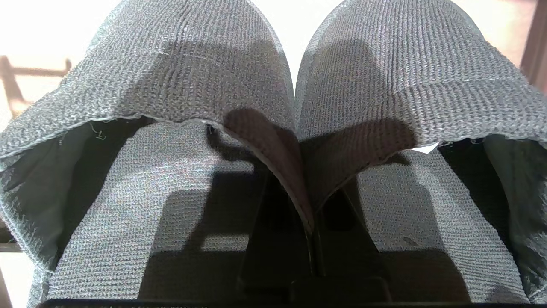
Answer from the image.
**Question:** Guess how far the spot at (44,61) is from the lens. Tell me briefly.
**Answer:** I'd estimate 46.2 centimeters.

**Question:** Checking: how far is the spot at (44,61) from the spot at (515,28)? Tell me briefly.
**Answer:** It's about 79.8 centimeters.

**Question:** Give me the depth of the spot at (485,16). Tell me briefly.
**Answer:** About 46.1 centimeters.

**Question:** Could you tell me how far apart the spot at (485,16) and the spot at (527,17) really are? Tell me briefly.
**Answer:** Close to 7.1 centimeters.

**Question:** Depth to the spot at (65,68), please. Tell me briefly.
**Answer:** Its depth is about 46.5 centimeters.

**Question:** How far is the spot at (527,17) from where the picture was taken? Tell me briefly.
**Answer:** 46.4 centimeters or so.

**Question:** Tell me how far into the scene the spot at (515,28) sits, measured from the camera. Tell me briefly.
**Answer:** Its depth is about 46.7 centimeters.

